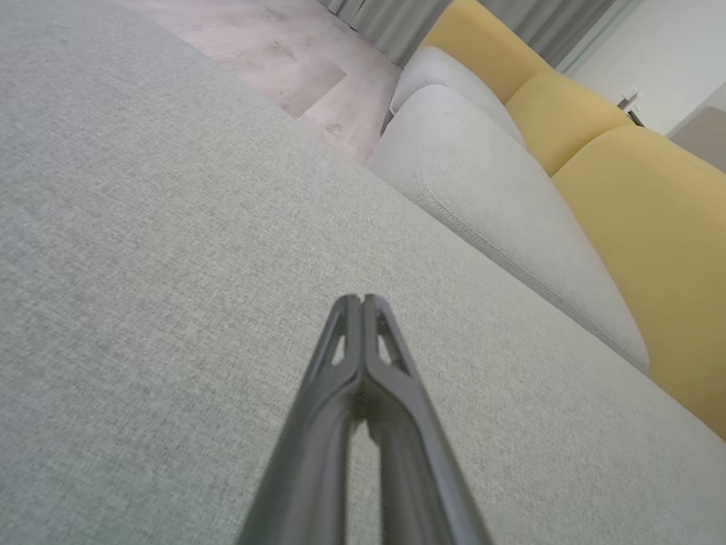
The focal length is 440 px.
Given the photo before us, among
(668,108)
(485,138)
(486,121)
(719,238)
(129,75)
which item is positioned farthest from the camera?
(668,108)

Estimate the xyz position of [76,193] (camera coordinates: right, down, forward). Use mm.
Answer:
(-126, -35, 187)

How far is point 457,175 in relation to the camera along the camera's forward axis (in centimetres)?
70.9

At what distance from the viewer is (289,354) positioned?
0.197 meters

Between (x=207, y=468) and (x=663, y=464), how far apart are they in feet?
1.212

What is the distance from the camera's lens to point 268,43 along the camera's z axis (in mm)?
1791

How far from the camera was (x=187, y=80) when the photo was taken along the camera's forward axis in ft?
1.069

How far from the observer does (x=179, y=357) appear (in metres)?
0.166

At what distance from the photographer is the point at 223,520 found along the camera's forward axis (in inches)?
5.51

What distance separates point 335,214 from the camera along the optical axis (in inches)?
11.99

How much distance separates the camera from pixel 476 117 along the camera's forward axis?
3.995 feet

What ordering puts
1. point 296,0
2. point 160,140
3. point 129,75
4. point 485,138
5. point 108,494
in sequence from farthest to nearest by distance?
point 296,0 > point 485,138 > point 129,75 > point 160,140 > point 108,494

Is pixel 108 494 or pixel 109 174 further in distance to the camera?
pixel 109 174

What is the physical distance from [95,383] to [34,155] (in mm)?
116

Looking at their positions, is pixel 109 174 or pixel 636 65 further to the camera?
pixel 636 65

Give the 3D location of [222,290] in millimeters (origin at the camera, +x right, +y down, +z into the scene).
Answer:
(-64, 8, 198)

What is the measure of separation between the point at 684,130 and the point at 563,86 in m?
0.618

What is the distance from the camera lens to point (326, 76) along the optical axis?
195.2cm

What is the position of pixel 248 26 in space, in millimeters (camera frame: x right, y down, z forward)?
(-471, -1017, 1775)

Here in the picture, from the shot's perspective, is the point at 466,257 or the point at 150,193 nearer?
the point at 150,193

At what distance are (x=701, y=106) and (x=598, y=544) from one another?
1.958 m

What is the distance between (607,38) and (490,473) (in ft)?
10.911

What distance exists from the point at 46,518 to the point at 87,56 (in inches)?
10.79
